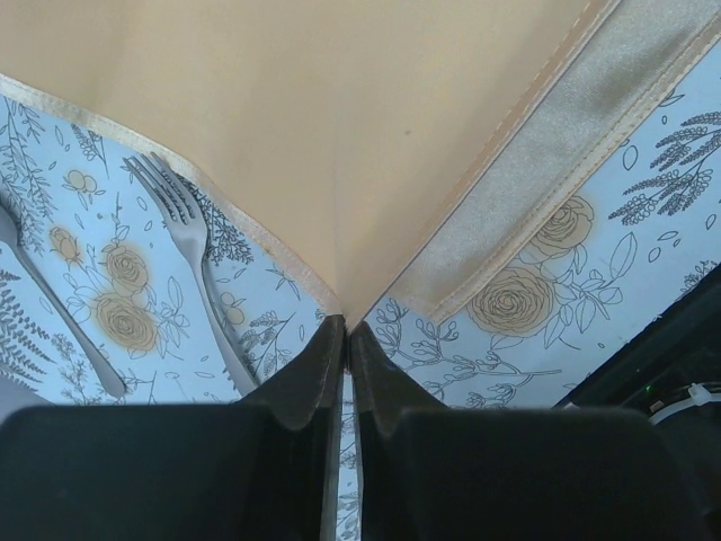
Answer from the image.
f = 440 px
Measure the straight-line distance from the spot at column 483, row 321 to the spot at column 230, row 265. [inches] Approx. 5.1 in.
the spot at column 483, row 321 or the spot at column 535, row 206 nearer to camera The spot at column 535, row 206.
Depth of the spot at column 571, row 398 from the viewer (inches)? Approx. 8.6 in.
Please determine how far apart the spot at column 624, row 325 and the spot at column 154, row 174 are. [inches] Approx. 9.0 in.
